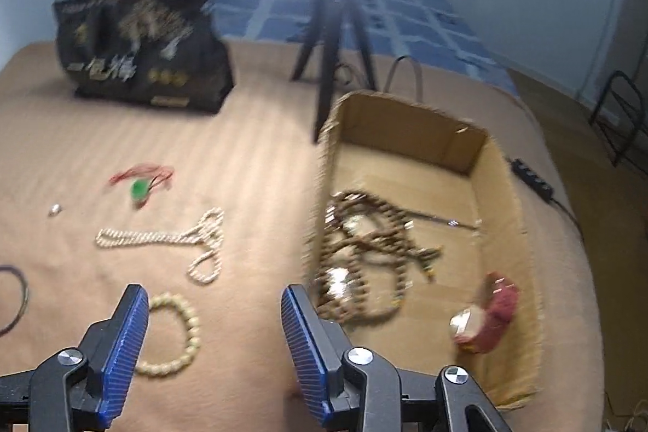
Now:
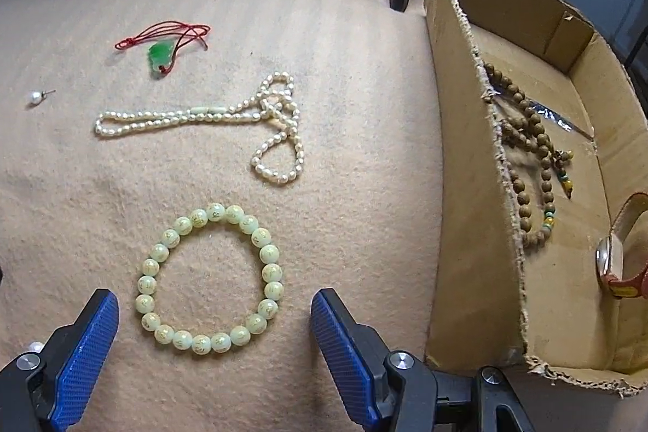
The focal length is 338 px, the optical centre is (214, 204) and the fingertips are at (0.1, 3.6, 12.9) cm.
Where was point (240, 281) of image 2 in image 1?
[176, 336]
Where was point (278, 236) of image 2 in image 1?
[200, 312]
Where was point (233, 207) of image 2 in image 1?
[176, 295]
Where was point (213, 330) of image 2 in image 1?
[160, 362]
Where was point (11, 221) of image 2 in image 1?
[40, 293]
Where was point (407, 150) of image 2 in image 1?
[290, 261]
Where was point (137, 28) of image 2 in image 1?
[125, 164]
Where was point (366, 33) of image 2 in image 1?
[282, 172]
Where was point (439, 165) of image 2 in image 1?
[312, 269]
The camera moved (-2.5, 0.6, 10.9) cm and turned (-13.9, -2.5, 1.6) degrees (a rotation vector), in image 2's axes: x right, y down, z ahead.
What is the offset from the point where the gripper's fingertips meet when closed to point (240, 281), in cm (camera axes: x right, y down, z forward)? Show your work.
Same point in image 1: (176, 336)
Lens distortion: too large to triangulate
Depth by eye ≈ 13.1 cm
Right of the camera = (x - centre x) * depth / focal length = (240 - 214) * 13.1 / 338 = 1.0 cm
Down from the camera = (y - centre y) * depth / focal length = (281 - 204) * 13.1 / 338 = 3.0 cm
From the fingertips = (right, down, depth) - fingertips = (1.0, 3.0, 13.1) - (0.1, 3.6, 12.9) = (0.9, -0.6, 0.2) cm
Between the fingers? yes
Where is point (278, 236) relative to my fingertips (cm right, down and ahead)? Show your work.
Same point in image 1: (200, 312)
Lens distortion: small
Corrected for the turn = (200, 312) rotated by (13.9, 2.5, -1.6) degrees = (217, 227)
Parallax in x = 217 - 278 = -61 px
Pixels from centre = 217 - 214 = 3 px
Depth = (focal length * move right - pixels from centre * move ahead) / parallax = (338 * (-2.5) - 3 * 10.9) / (-61) = (-845 - 32.7) / (-61) = -877.7 / (-61) = 14.4 cm
Right of the camera = (x - centre x) * depth / focal length = (278 - 214) * 14.4 / 338 = 2.7 cm
Down from the camera = (y - centre y) * depth / focal length = (236 - 204) * 14.4 / 338 = 1.4 cm
From the fingertips = (right, down, depth) - fingertips = (2.7, 1.4, 14.4) - (0.1, 3.6, 12.9) = (2.6, -2.2, 1.5) cm
Between the fingers? no
